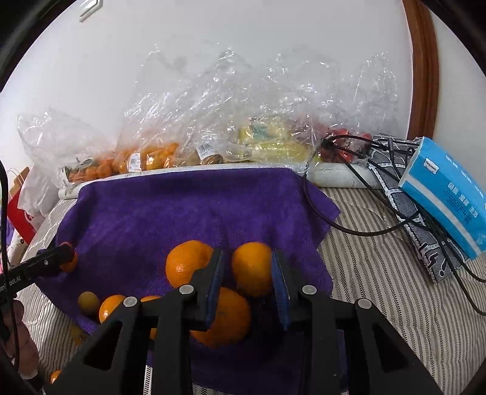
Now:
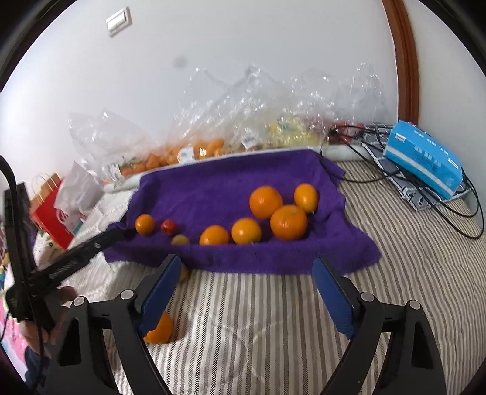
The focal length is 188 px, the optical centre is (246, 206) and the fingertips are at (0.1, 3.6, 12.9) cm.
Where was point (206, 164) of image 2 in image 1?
[144, 179]
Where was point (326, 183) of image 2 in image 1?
[301, 236]
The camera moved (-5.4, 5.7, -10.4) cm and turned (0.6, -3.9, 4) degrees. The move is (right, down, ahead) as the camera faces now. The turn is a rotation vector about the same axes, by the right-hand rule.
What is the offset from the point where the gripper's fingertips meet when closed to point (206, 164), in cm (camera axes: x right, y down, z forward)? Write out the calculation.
In image 1: (144, 179)
Lens distortion: too large to triangulate
Depth ≈ 35.4 cm
Right of the camera ≈ -7.9 cm
Down from the camera ≈ -8.3 cm
From the fingertips = (right, down, depth) - fingertips = (-7.9, -8.3, 35.4) - (0.1, 3.6, 12.9) = (-8.0, -11.9, 22.5) cm
If I closed now, would that point be between the fingertips? no
